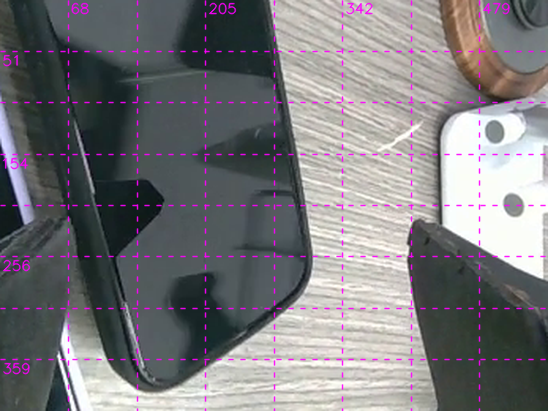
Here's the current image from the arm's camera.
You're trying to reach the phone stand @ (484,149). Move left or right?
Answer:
Right, no doubt.
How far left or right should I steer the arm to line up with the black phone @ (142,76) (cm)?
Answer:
My estimate is 2.5 centimeters left.
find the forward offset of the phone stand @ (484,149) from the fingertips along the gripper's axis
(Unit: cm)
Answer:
I'd say 7.8 centimeters.
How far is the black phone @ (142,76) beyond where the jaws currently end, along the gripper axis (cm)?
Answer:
3.6 centimeters in the pointing direction.
